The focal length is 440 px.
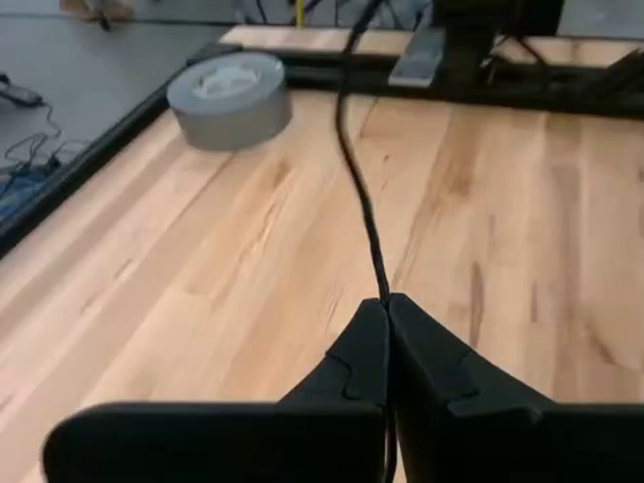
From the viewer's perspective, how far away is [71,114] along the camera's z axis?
2192mm

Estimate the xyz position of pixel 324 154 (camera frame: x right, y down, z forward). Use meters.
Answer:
(0.003, -0.092, 0.462)

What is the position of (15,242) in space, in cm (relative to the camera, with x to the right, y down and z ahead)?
(-29.3, 0.1, 42.6)

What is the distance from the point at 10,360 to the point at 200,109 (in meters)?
0.287

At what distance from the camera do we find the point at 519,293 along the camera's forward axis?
0.314 m

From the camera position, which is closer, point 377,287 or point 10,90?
point 377,287

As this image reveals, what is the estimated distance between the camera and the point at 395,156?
0.444 meters

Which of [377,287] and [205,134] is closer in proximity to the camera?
[377,287]

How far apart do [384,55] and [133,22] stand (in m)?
3.004

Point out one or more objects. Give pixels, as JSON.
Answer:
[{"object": "cord", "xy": [381, 290]}]

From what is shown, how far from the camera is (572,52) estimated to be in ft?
1.752

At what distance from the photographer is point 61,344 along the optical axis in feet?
1.120

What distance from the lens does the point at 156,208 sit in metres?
0.438

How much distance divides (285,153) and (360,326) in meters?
0.404

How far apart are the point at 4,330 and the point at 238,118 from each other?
0.283 metres

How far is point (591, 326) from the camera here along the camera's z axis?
28.7cm

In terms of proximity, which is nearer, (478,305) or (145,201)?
(478,305)

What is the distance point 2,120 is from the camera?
2.238 meters
